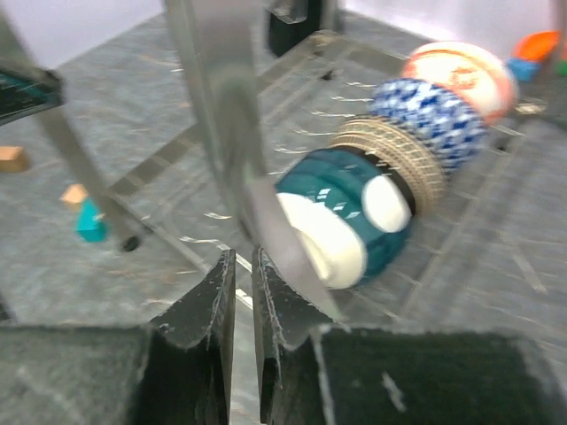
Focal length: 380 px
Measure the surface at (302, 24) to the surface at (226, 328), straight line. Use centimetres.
57.7 cm.

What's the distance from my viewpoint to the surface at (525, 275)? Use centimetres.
38.9 cm.

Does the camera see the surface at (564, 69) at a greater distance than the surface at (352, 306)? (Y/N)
Y.

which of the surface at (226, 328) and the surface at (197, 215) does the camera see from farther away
The surface at (197, 215).

